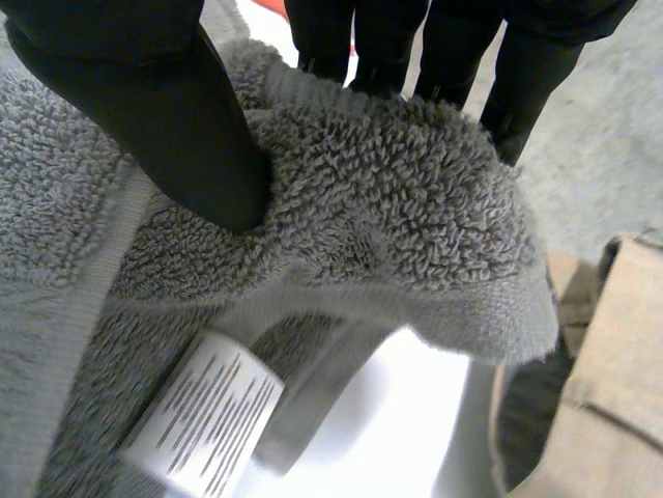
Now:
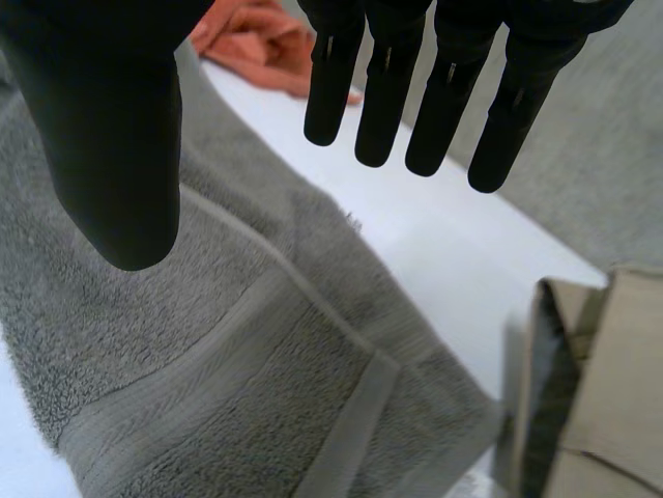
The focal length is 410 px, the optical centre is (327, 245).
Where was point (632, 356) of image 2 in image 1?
[635, 319]
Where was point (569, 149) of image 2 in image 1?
[554, 143]
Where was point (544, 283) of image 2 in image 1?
hidden
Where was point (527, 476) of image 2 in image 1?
[506, 433]
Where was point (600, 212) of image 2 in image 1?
[570, 210]
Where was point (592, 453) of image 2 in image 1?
[596, 407]
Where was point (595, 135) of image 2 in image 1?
[582, 132]
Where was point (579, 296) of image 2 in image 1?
[570, 265]
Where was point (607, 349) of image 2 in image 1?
[611, 309]
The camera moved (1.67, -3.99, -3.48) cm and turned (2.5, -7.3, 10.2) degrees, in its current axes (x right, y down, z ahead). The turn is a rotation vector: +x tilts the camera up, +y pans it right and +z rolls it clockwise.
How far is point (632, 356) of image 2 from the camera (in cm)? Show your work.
Same point in image 1: (635, 319)
Lens distortion: small
Corrected for the turn = (635, 319) rotated by (-2.5, 7.3, -10.2) degrees = (740, 279)
Parallax in x = 740 - 632 = 108 px
Pixels from centre = 740 - 327 = 413 px
Depth = (focal length * move right - pixels from centre * move ahead) / parallax = (410 * 1.67 - 413 * (-3.48)) / 108 = (684.7 - (-1437.24)) / 108 = 2121.94 / 108 = 19.6 cm
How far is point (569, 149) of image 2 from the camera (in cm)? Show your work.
Same point in image 1: (554, 143)
Lens distortion: small
Corrected for the turn = (554, 143) rotated by (-2.5, 7.3, -10.2) degrees = (602, 108)
Parallax in y = 108 - 149 = -41 px
Pixels from centre = 108 - 245 = -137 px
Depth = (focal length * move down - pixels from centre * move ahead) / parallax = (410 * (-3.99) - (-137) * (-3.48)) / (-41) = (-1635.9 - 476.76) / (-41) = -2112.66 / (-41) = 51.5 cm
